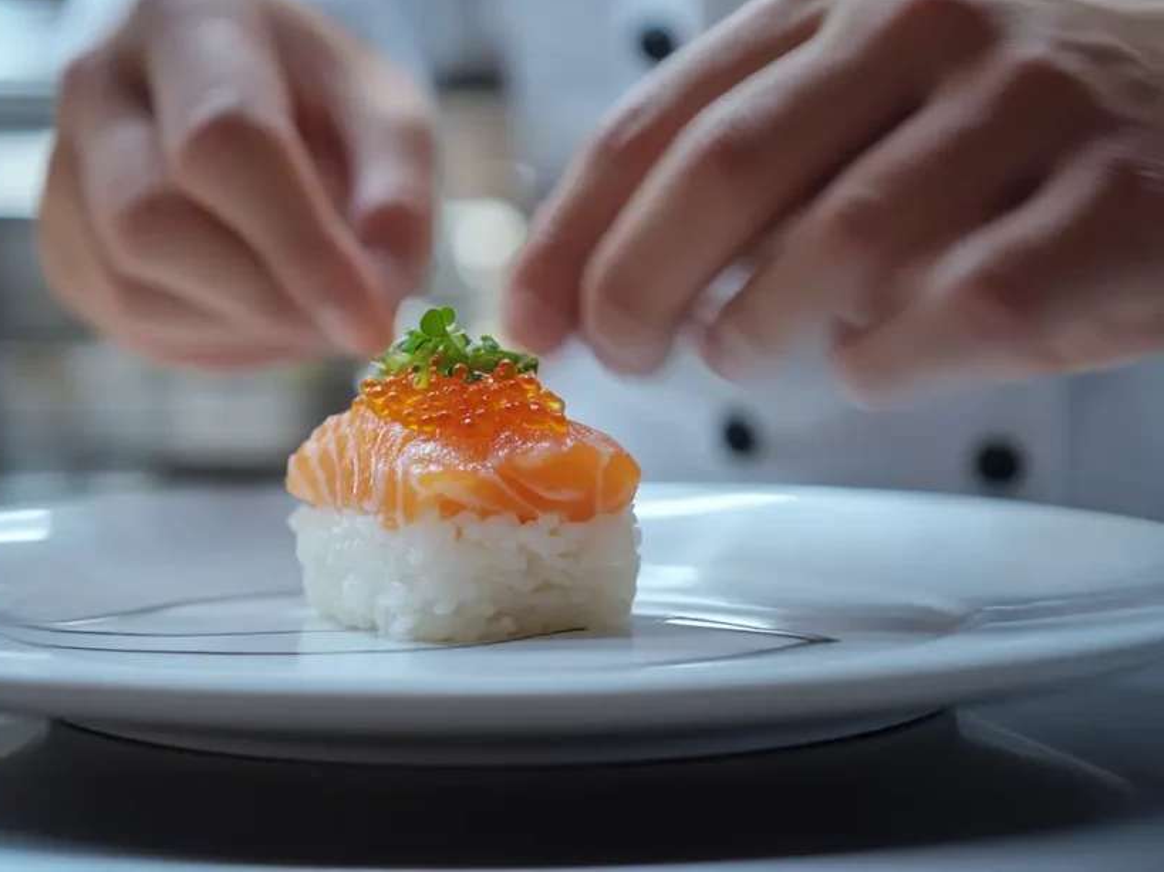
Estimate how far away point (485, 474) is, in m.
0.518
